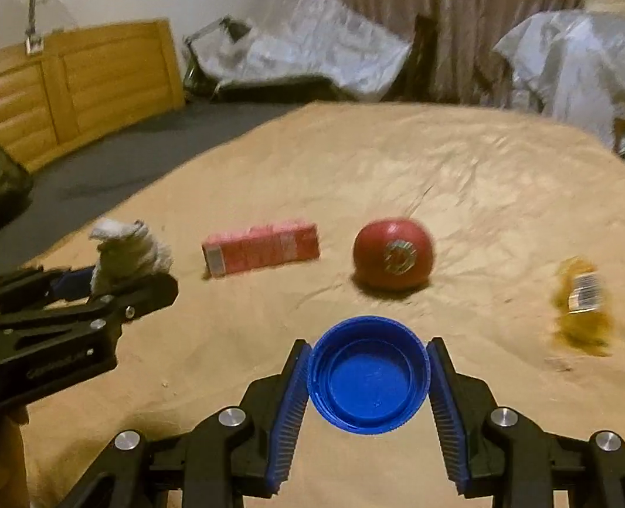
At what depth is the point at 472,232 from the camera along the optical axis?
42.1 cm

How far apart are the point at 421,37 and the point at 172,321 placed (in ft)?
6.985

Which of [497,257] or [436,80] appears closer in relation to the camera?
[497,257]

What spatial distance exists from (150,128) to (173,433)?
131.7cm

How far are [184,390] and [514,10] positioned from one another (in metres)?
2.510

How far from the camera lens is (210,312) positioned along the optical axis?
0.341 meters

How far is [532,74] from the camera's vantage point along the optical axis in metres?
1.492

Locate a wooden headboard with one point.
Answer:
(47, 92)

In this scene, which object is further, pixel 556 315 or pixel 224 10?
pixel 224 10

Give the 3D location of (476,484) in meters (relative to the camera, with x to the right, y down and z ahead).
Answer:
(0.032, 0.048, 0.057)

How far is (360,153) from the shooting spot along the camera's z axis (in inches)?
29.07

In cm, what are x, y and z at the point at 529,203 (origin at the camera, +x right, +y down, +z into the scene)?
(33.0, -8.0, 47.5)

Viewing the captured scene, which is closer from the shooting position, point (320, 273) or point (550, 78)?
point (320, 273)

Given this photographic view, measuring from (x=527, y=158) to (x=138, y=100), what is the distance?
1.569 m

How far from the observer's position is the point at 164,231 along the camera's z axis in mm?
513

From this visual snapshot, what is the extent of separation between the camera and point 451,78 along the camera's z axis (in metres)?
1.987

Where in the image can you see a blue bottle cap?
(369,376)

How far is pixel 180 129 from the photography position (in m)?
1.177

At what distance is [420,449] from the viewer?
199 millimetres
